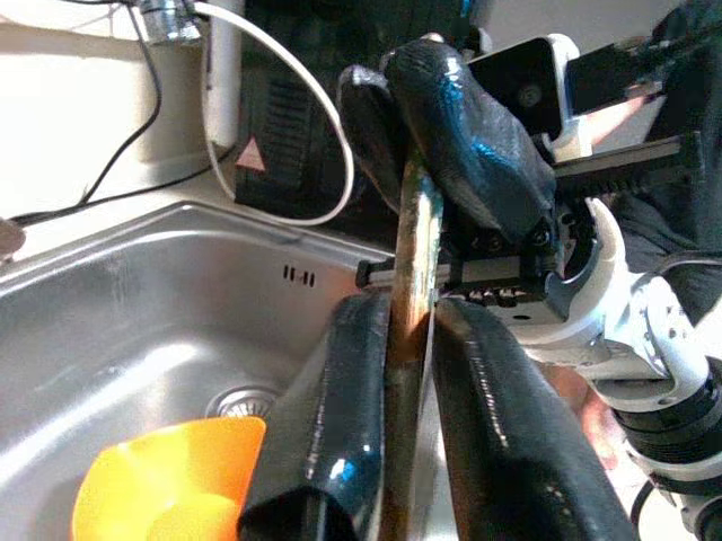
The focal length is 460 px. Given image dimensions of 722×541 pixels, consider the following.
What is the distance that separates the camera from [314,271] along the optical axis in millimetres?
570

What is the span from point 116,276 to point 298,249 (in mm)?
206

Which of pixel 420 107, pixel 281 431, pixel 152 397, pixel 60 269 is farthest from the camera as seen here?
pixel 152 397

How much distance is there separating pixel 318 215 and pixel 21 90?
0.338 meters

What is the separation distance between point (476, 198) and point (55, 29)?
0.543 m

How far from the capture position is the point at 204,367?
0.590 metres

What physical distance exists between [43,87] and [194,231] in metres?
0.210

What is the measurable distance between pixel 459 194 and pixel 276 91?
20.13 inches

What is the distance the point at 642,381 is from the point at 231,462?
376 millimetres

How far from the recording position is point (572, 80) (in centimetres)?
16.6

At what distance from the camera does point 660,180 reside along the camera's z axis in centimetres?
14.2

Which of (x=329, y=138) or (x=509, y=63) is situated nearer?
(x=509, y=63)

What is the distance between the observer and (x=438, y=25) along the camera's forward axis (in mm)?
499

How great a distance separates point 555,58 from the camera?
6.44 inches

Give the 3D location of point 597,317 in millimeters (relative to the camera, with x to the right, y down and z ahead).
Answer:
(94, 17, 187)

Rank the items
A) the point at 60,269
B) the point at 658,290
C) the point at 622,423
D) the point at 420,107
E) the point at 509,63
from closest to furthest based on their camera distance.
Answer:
1. the point at 420,107
2. the point at 509,63
3. the point at 658,290
4. the point at 622,423
5. the point at 60,269

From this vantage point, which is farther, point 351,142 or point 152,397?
point 152,397

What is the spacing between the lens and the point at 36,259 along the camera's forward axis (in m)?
0.435

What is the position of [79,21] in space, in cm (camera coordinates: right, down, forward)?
(-29.2, -25.7, 46.1)

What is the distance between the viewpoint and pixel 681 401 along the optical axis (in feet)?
0.796

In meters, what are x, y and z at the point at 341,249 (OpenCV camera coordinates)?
(-0.032, -0.032, 0.596)

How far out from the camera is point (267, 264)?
1.892 feet

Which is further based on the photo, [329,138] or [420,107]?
[329,138]
